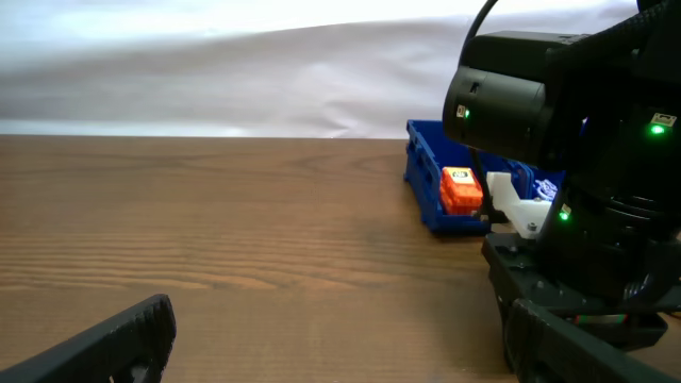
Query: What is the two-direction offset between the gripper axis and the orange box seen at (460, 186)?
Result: Go 12.6 centimetres right and 9.6 centimetres down.
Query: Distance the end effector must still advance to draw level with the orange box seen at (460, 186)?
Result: The orange box is 29.4 centimetres ahead.
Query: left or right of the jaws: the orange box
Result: Right, no doubt.
